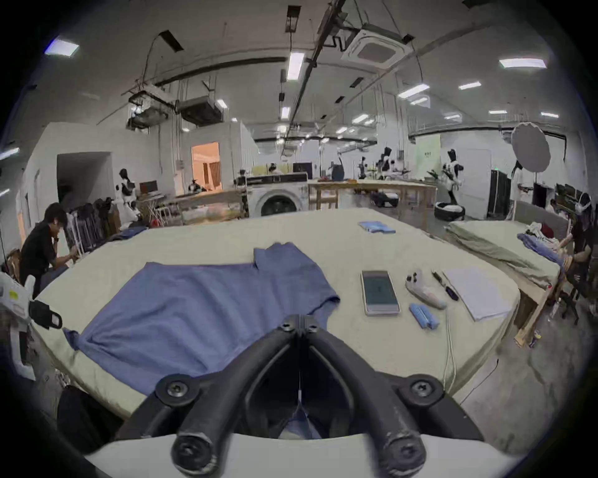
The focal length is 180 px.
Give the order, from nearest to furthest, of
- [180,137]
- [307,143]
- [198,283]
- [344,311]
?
[344,311] → [198,283] → [180,137] → [307,143]

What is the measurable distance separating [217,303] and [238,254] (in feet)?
0.909

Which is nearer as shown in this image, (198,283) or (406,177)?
(198,283)

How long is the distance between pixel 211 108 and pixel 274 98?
4.042 metres

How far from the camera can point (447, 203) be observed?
288.4cm

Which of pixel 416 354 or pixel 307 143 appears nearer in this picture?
pixel 416 354

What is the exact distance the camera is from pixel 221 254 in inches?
24.76

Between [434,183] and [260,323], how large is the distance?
491.9cm

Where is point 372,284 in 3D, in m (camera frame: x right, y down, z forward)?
(0.183, 0.114, 0.409)

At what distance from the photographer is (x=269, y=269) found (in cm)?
50.9

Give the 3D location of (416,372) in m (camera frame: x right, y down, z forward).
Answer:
(0.191, 0.216, 0.190)

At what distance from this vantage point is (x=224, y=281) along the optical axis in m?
0.454

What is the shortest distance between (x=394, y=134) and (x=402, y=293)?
7.257m

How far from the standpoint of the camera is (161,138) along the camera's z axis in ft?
13.997

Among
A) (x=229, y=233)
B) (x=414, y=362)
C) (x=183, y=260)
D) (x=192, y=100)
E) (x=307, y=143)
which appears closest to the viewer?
(x=414, y=362)

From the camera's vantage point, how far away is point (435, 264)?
462 mm

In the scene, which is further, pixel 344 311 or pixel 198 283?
pixel 198 283

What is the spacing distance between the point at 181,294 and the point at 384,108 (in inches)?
304.53

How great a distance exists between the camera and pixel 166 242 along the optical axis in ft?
2.540

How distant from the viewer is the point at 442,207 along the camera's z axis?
299.7 cm

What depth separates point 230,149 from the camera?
5.591 m

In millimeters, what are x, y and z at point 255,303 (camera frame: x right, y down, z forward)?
(-99, 147, 378)

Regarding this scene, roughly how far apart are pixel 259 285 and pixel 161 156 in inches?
271.02
